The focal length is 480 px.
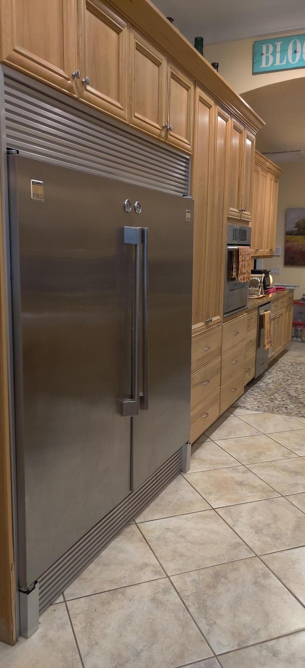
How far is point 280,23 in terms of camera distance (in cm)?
340

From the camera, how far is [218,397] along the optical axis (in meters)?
3.47

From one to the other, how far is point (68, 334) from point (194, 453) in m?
1.77

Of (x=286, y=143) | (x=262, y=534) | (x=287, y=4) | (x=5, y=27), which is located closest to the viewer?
(x=5, y=27)

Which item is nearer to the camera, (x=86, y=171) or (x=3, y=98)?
(x=3, y=98)

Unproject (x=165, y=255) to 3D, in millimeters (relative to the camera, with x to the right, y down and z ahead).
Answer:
(62, -383, 2332)

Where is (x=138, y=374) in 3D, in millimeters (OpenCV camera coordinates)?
(-61, 180, 2127)

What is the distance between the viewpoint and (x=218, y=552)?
213cm

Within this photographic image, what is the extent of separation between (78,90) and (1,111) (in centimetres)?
44

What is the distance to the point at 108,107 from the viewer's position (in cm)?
186

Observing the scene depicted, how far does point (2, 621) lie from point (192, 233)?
6.45 feet

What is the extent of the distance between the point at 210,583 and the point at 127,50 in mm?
2206

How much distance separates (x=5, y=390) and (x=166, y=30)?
1717 mm

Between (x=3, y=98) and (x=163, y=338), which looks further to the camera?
(x=163, y=338)

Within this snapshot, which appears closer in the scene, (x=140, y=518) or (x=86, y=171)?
(x=86, y=171)

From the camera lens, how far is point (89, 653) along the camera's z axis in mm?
1570

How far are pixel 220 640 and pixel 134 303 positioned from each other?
1.30m

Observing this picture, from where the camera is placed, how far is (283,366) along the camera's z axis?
5.73m

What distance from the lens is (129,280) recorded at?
2.04 m

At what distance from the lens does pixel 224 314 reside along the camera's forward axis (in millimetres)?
3406

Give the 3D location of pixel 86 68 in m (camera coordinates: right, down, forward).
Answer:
(-0.24, -0.96, 1.72)

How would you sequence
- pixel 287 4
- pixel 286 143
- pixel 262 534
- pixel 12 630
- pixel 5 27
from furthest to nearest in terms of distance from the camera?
1. pixel 286 143
2. pixel 287 4
3. pixel 262 534
4. pixel 12 630
5. pixel 5 27

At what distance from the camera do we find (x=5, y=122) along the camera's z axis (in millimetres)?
1371
